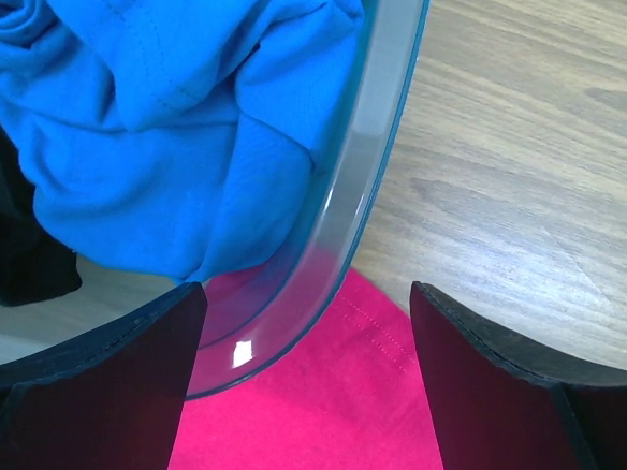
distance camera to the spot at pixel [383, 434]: 21.3 cm.
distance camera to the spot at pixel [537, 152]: 19.7 cm.
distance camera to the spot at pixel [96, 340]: 9.4 cm.
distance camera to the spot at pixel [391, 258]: 20.5 cm.
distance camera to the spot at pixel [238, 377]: 13.4 cm.
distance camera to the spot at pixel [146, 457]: 10.4 cm.
